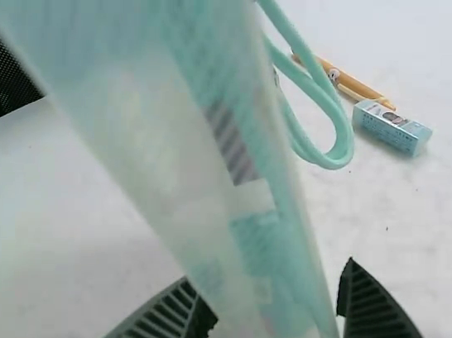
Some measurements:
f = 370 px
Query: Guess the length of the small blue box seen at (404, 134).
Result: Somewhere around 0.05m.
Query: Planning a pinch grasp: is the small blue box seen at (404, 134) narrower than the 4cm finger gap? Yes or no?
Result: yes
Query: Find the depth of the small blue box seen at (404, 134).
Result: Maybe 0.23m.
